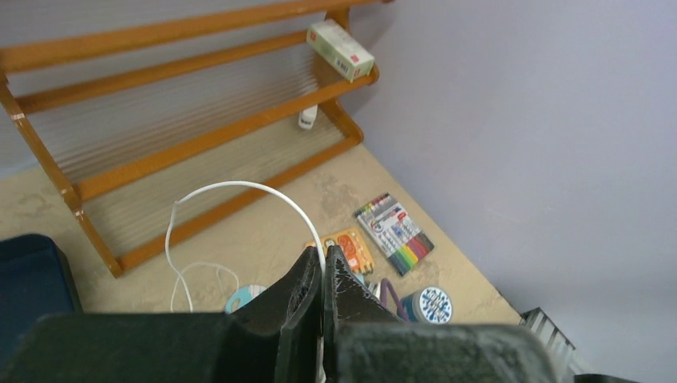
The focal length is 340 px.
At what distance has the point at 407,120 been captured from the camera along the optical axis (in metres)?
0.695

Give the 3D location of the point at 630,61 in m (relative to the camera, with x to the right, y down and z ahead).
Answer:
(0.355, -0.165, 0.420)

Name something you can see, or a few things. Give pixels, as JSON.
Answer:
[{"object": "white cable", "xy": [224, 183]}]

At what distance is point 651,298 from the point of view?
1.752ft

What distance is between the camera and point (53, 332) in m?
0.032

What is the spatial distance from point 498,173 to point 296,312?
2.007 feet

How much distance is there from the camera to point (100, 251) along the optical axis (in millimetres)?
431

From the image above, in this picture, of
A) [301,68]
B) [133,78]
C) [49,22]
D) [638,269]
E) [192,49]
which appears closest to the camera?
[49,22]

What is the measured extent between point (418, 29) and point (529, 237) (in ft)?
1.389

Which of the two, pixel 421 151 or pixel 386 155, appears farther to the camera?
pixel 386 155

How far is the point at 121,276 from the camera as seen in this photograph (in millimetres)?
462

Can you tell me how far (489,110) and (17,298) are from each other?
70.8cm

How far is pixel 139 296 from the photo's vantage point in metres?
0.458

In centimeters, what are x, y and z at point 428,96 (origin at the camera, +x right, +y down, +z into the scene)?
(15.7, -18.2, 63.6)

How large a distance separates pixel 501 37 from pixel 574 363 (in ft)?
2.008

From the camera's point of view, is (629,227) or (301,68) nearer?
(629,227)

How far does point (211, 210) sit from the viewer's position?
528mm

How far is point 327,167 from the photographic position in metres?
0.680
